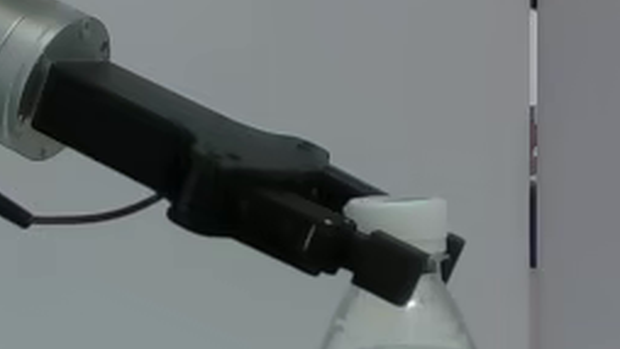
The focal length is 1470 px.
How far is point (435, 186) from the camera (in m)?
0.922
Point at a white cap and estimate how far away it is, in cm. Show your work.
Position in the image: (418, 220)
Opposite edges: (352, 222), (444, 226)
Size in pixels = sqrt((444 - 352)^2 + (226 - 222)^2) = 92 px
Actual size ≈ 3.0 cm
Depth = focal length * actual size / size in pixels = 1470 * 3.0 / 92 = 47.9 cm
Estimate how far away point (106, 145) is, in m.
0.523
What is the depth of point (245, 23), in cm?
88.8
